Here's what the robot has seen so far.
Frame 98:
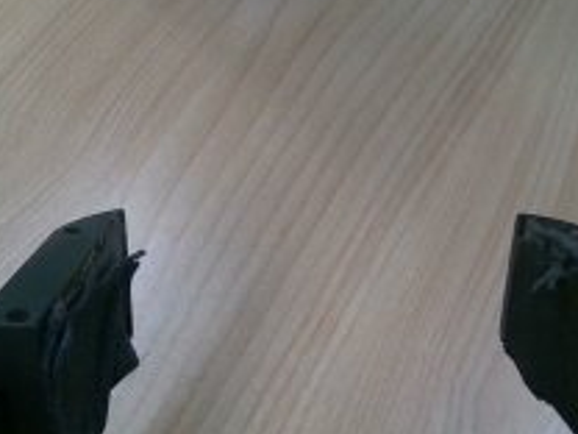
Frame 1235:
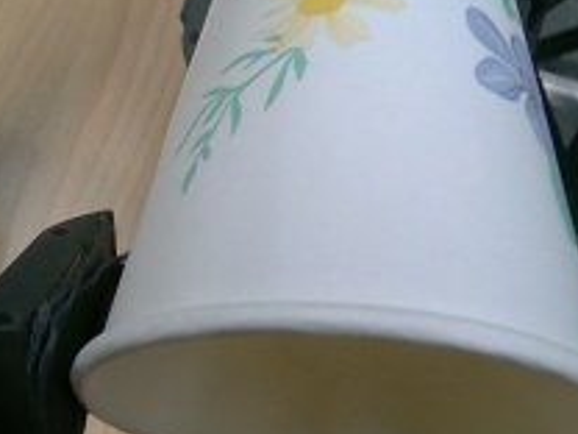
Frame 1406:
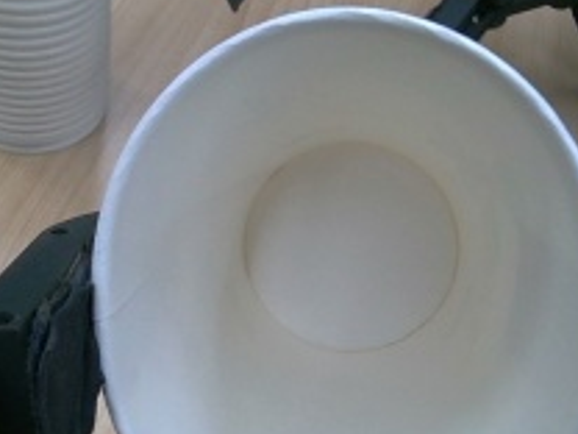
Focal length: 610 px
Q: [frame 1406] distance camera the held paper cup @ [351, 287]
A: 0.135m from the camera.
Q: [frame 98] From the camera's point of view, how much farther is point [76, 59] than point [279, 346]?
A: Roughly 0.027m farther from the camera.
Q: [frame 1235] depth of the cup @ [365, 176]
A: Its depth is about 0.062m.
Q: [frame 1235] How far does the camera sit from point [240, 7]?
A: Somewhere near 0.085m.
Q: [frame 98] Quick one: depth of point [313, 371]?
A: I'd say 0.165m.
